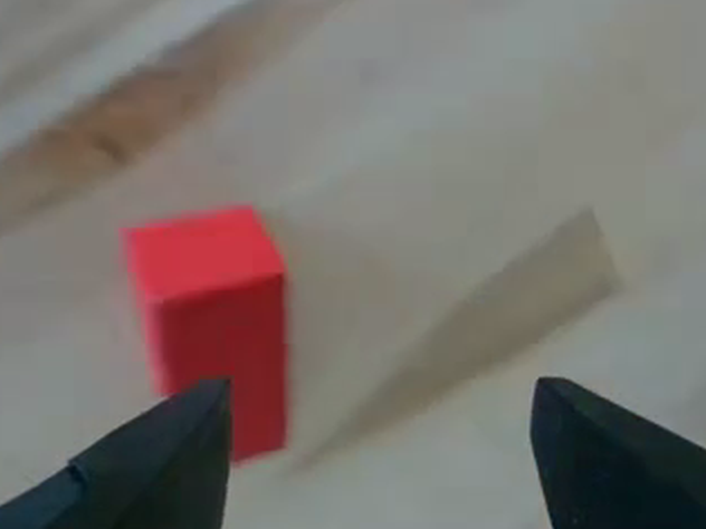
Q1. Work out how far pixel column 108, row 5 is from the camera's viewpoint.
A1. 5.9 inches.

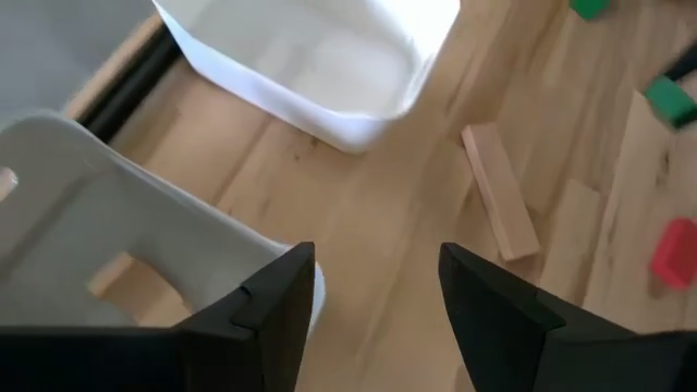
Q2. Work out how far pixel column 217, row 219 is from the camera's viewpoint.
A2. 9.4 inches.

